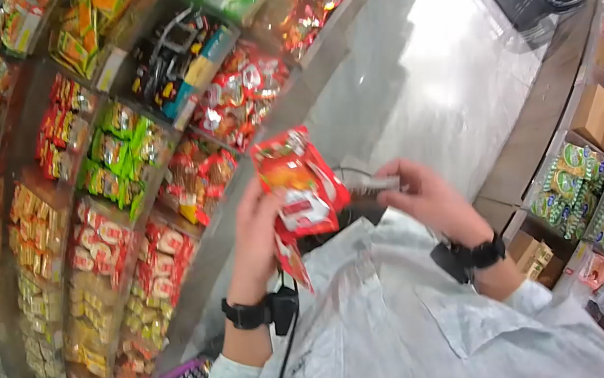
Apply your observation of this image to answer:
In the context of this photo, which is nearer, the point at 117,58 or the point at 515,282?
the point at 515,282

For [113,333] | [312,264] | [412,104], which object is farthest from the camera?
[412,104]

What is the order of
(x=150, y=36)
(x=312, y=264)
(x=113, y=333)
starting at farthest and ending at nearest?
(x=113, y=333)
(x=150, y=36)
(x=312, y=264)

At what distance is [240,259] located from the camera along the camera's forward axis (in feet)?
1.150

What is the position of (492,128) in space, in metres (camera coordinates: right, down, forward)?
(0.956, -0.314, 1.279)

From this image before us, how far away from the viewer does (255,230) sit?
1.125ft

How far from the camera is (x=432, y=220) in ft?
1.148

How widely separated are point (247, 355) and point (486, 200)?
50.19 inches

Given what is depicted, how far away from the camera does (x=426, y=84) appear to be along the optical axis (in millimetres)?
1305

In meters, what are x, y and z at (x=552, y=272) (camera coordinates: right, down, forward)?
(0.751, 0.261, 0.652)

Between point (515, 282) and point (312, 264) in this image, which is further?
point (312, 264)

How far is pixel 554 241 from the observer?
64.8 centimetres

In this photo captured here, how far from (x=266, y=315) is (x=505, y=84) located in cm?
155.6

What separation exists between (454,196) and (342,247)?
0.225 m

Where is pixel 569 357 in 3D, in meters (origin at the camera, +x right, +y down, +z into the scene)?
(0.236, 0.159, 0.157)

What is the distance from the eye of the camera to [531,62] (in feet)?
3.866

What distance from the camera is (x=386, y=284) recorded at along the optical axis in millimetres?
363

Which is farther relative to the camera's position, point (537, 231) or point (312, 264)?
point (537, 231)

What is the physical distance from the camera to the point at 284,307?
0.365 metres

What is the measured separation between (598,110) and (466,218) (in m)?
0.853

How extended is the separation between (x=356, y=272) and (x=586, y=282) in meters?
0.646

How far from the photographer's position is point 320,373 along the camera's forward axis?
10.28 inches

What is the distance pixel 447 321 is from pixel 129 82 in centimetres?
86.5
